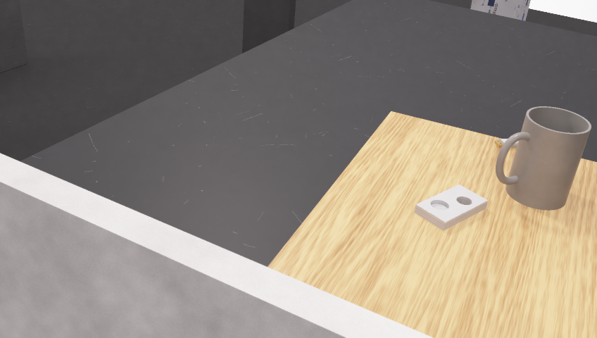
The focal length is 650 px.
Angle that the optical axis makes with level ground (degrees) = 30
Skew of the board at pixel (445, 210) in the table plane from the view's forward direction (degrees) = 47
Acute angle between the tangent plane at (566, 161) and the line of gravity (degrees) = 0
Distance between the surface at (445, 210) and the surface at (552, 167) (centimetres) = 14.7
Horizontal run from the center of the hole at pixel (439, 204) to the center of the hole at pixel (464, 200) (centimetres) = 3.7
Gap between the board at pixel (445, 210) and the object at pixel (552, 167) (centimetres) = 3.3
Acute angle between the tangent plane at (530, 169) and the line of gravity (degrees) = 0
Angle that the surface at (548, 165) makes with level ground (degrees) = 90
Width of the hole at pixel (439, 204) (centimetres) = 2.3
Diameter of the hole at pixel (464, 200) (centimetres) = 2.0
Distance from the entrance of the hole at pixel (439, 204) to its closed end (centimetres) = 0.6
